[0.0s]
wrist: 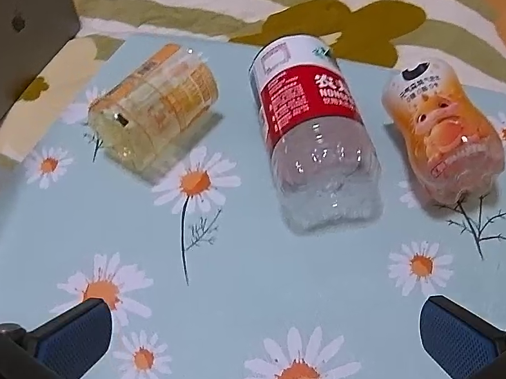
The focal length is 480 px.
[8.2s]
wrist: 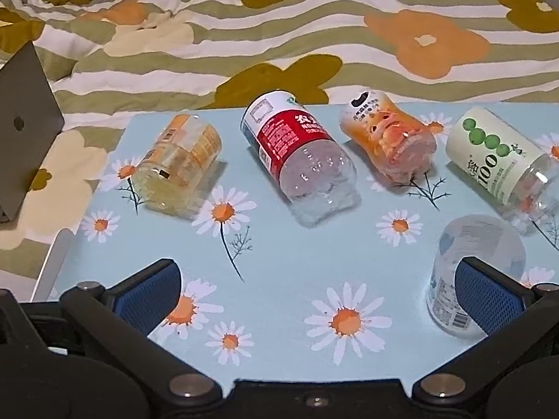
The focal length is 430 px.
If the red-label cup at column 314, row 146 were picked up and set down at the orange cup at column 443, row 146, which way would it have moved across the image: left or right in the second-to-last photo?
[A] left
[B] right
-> [B] right
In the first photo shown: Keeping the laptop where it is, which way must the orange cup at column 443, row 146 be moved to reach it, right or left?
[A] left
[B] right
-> [A] left
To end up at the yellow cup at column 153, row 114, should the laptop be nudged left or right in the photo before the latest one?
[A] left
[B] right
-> [B] right
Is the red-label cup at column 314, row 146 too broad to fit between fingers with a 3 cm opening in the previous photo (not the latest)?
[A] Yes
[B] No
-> [A] Yes
